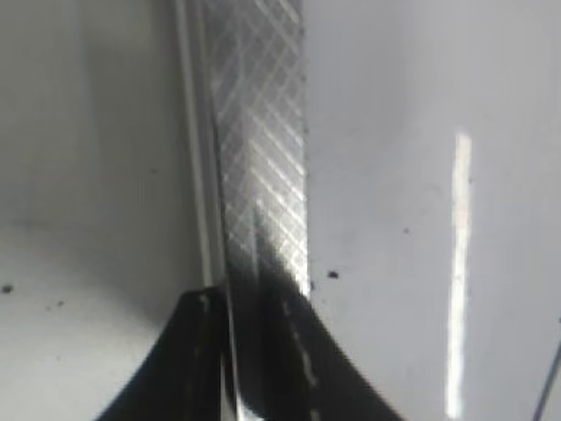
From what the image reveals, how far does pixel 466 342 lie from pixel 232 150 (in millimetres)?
67

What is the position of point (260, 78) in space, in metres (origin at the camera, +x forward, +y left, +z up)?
(0.101, 0.003, 0.019)

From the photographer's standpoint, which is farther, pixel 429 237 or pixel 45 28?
pixel 429 237

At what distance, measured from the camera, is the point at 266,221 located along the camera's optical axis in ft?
0.359

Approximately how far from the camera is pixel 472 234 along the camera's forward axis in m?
0.133

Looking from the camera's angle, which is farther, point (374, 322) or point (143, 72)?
point (374, 322)

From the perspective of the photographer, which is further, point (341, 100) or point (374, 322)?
point (374, 322)

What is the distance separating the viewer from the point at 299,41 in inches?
3.99

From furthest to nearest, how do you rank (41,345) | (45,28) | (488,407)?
(488,407)
(41,345)
(45,28)

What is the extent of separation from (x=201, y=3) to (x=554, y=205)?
7.9 cm

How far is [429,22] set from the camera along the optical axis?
0.367 feet

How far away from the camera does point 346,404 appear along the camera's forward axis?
0.283ft

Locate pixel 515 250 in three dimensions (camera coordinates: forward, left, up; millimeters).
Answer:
(138, -43, -7)

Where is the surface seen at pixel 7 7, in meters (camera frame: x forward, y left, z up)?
(0.093, 0.037, 0.028)

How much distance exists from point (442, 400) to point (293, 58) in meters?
0.080

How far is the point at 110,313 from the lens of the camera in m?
0.118

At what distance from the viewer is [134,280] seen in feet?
0.385

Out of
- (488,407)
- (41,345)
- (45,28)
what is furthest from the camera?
(488,407)

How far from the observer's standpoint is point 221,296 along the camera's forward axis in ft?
0.382

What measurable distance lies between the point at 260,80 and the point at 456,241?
0.052 meters

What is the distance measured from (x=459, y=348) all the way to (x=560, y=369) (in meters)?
0.027

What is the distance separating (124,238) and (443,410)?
0.075m

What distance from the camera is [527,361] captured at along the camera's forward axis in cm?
15.1
